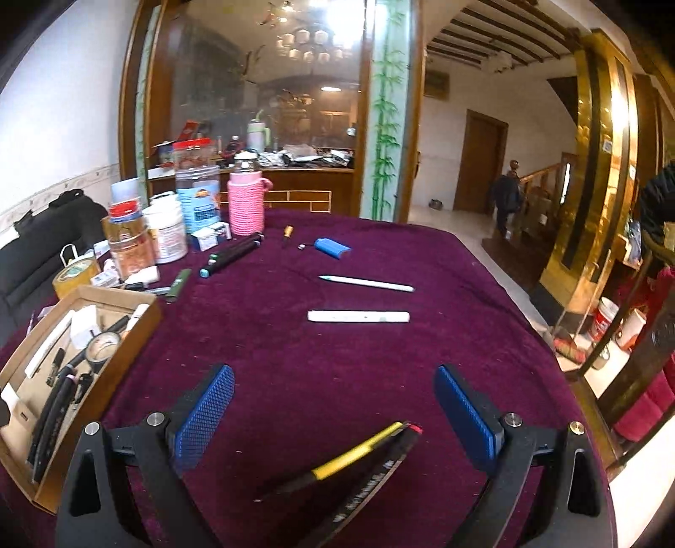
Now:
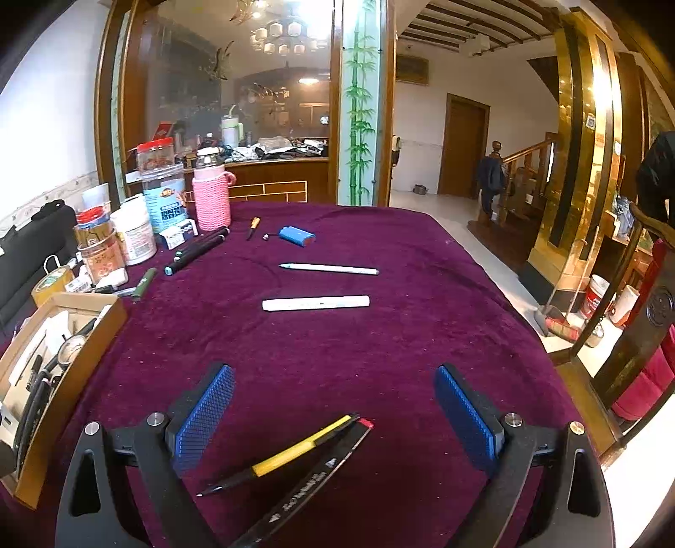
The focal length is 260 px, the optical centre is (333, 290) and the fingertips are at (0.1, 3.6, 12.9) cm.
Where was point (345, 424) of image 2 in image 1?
[398, 430]
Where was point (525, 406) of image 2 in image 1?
[544, 419]
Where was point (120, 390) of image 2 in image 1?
[159, 392]
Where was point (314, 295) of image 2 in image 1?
[357, 309]
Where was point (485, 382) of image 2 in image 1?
[513, 398]
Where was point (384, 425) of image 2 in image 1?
[429, 431]
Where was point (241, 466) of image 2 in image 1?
[300, 470]
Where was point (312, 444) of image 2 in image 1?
[368, 448]
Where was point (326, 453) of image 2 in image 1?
[383, 456]
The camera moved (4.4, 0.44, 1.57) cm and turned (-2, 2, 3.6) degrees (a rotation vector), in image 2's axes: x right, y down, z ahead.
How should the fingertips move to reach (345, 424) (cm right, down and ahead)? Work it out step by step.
In image 1: (398, 430)
Lens distortion: too large to triangulate
Depth ≈ 17.4 cm
Right of the camera ≈ 0.9 cm
Down from the camera ≈ 9.9 cm
From the fingertips = (right, down, depth) - fingertips = (0.9, 9.9, 17.4) - (0.1, 3.6, 12.9) = (0.8, 6.3, 4.5) cm
Would the fingertips close on that exact spot? no
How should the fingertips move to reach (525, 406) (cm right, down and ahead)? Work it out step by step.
In image 1: (544, 419)
Lens distortion: too large to triangulate
Depth ≈ 17.7 cm
Right of the camera ≈ 18.2 cm
Down from the camera ≈ 11.1 cm
From the fingertips = (right, down, depth) - fingertips = (18.2, 11.1, 17.7) - (0.1, 3.6, 12.9) = (18.1, 7.5, 4.8) cm
Would the fingertips close on that exact spot? no
